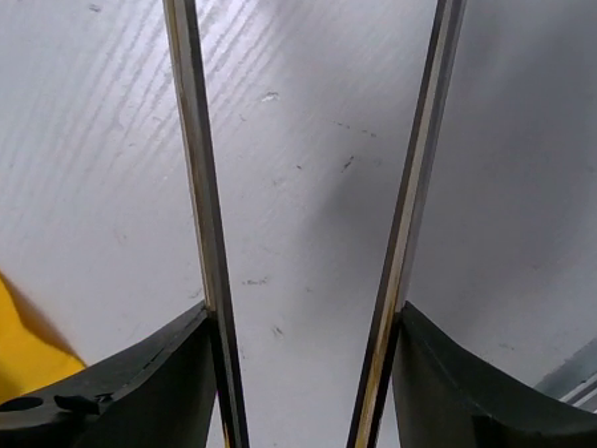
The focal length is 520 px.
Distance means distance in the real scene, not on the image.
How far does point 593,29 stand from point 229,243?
0.15 m

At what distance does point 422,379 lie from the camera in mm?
101

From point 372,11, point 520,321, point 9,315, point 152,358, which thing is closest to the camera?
point 152,358

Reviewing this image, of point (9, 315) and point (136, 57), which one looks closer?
point (136, 57)

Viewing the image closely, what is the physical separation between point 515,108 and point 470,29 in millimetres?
31

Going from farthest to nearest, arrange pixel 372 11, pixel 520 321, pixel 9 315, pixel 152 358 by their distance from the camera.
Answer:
pixel 9 315
pixel 520 321
pixel 372 11
pixel 152 358

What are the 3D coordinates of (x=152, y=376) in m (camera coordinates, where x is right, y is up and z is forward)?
(-0.025, -0.027, 0.090)

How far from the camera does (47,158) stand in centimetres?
20.8

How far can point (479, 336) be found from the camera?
0.706 feet

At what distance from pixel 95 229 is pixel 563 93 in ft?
0.61

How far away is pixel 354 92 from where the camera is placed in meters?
0.18

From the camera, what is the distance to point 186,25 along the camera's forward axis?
182 mm

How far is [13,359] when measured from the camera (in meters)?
0.25

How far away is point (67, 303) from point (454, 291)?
0.17 metres

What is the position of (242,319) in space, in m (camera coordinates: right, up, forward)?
(-0.024, -0.042, 0.227)

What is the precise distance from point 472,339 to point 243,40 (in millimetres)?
149

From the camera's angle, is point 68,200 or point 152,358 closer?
point 152,358

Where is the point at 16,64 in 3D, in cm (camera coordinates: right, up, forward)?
(-10.1, 5.7, 19.5)

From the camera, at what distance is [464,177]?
18.9cm

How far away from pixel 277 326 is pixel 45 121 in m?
0.12

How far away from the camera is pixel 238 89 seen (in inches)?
7.41

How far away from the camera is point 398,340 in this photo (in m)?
0.13

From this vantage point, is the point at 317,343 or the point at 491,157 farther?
the point at 317,343
